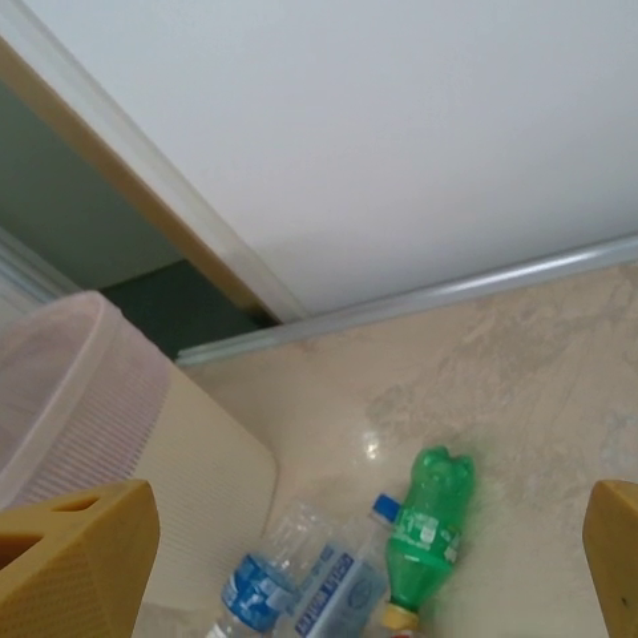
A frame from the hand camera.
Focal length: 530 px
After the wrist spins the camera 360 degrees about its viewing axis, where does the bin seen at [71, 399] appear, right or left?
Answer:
left
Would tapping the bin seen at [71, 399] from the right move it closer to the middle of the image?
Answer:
no
